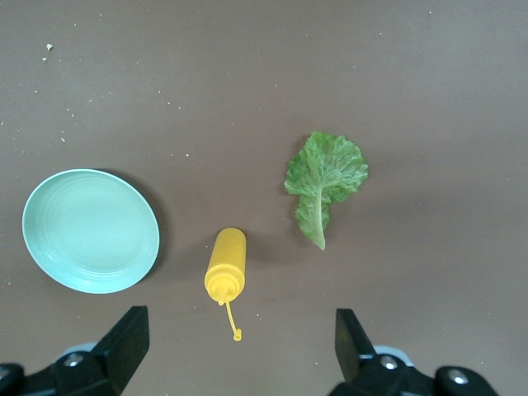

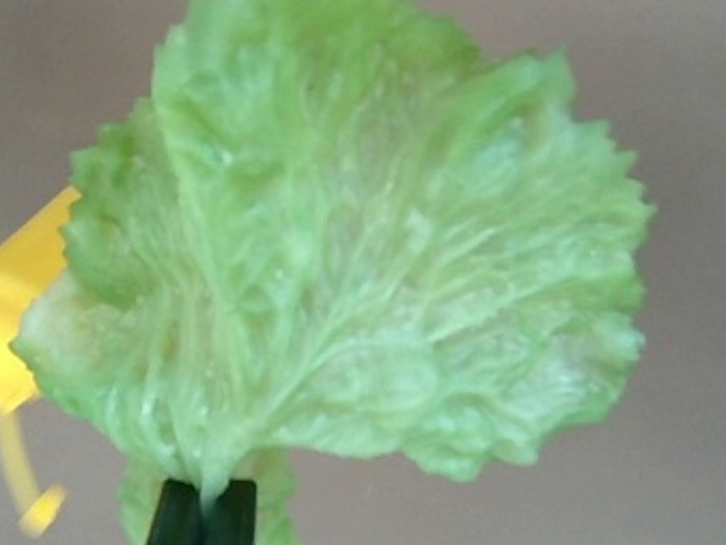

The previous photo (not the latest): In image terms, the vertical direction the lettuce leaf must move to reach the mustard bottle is down.
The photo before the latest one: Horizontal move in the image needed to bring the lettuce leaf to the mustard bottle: left.
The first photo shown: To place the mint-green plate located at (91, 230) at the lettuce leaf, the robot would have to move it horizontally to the right in the image.
